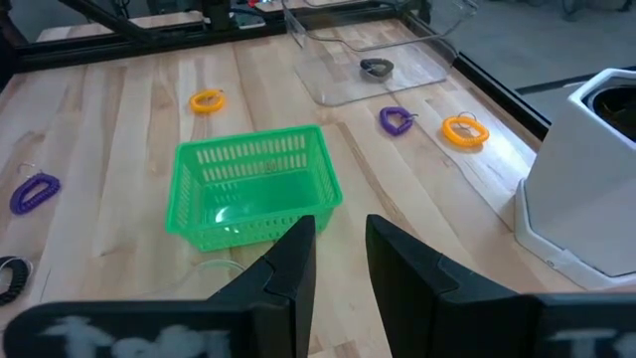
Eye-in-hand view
If you could just squeeze the purple keychain at (396, 130) through an opening, would the green basket at (254, 179) make it through that same opening?
No.
Which would more easily pass through a narrow gap, the green basket at (254, 179) or the purple keychain at (396, 130)?
The purple keychain.
